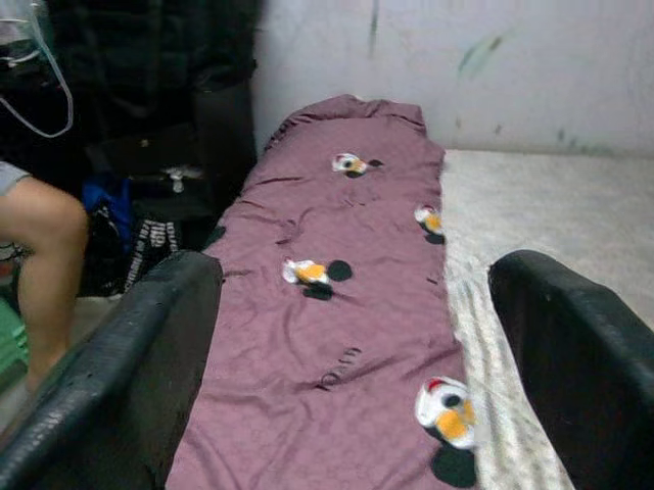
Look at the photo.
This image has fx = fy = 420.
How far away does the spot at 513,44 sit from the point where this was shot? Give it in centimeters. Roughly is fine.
114
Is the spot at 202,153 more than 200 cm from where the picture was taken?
no
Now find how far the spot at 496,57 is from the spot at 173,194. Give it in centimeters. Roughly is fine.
98
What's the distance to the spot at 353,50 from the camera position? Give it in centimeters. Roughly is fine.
122
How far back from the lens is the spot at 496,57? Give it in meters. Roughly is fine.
1.16
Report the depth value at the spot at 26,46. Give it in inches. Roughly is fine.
39
